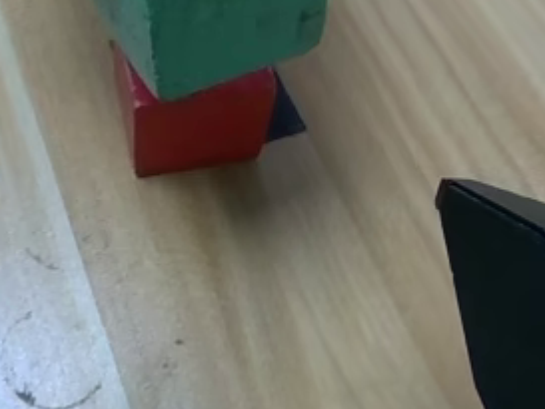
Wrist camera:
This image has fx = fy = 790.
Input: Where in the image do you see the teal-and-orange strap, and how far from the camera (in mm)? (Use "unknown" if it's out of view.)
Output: unknown
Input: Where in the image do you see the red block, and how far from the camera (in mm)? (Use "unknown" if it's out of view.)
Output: 198,122, 221 mm
